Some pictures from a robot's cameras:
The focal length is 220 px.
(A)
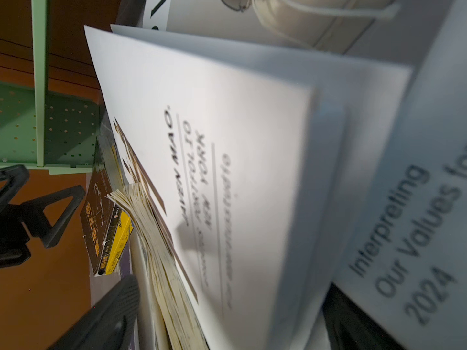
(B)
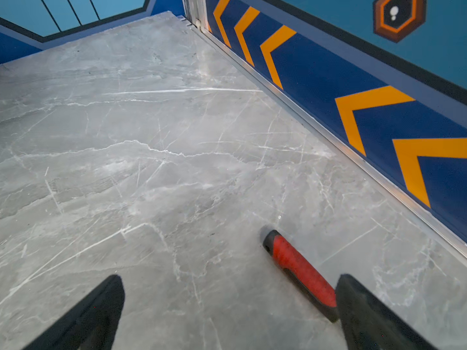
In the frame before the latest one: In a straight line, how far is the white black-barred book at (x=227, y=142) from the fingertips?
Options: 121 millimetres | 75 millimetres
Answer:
75 millimetres
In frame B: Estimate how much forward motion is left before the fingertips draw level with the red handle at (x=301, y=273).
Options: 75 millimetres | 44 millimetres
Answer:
44 millimetres
